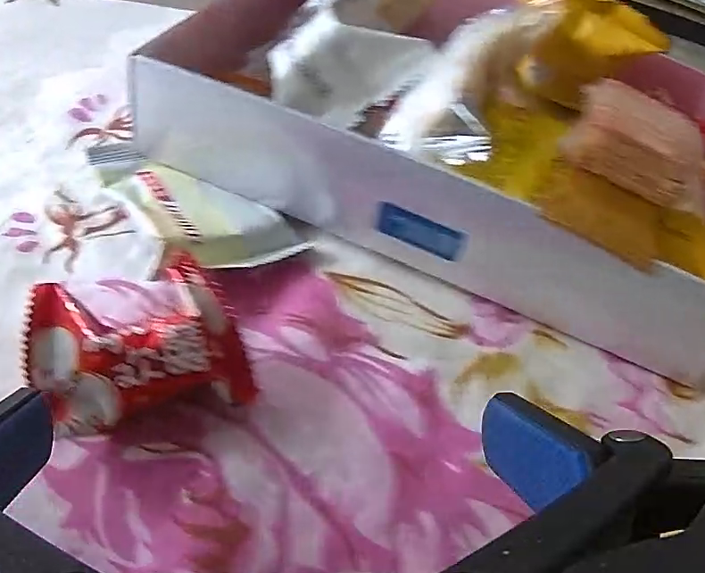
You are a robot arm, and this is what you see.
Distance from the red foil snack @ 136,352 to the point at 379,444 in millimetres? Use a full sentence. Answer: The distance separating the point at 379,444 and the red foil snack @ 136,352 is roughly 77 millimeters.
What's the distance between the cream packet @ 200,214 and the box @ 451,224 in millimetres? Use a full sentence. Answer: The actual distance between the cream packet @ 200,214 and the box @ 451,224 is close to 91 millimeters.
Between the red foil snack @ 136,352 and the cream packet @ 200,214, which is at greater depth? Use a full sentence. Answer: Of the red foil snack @ 136,352 and the cream packet @ 200,214, the one farther from the camera is the cream packet.
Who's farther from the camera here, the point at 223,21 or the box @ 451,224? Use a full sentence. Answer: When the point at 223,21 and the box @ 451,224 are compared by camera distance, the farther is the point at 223,21.
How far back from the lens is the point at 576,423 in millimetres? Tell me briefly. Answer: The point at 576,423 is at a depth of 212 millimeters.
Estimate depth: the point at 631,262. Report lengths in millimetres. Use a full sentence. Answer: Relative to the camera, the point at 631,262 sits at a depth of 201 millimeters.
